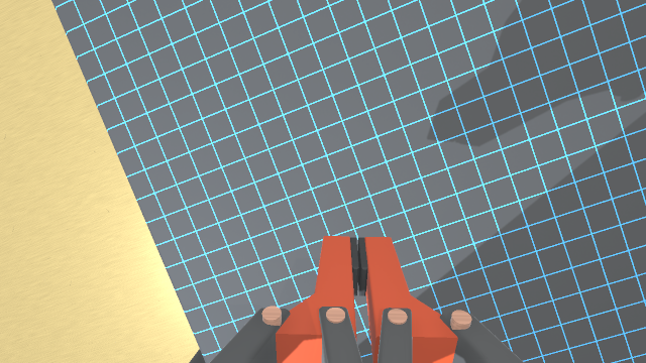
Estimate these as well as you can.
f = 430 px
Query: Guess how far the point at (385, 117) is from the lens. No need to be exact.
Result: 17 cm.
Query: How far does the camera sit from the point at (223, 163)? No need to be exact.
Result: 18 cm.
Query: What is the true 3D distance from the point at (204, 335) to the point at (223, 163)? No need to be exact.
Result: 8 cm.
Query: How far is the point at (524, 271) from where the picture was taken? No need to be exact.
Result: 17 cm.
Query: Measure how far the point at (385, 117) and the point at (266, 169) are from each other. No need to be exact.
Result: 5 cm.
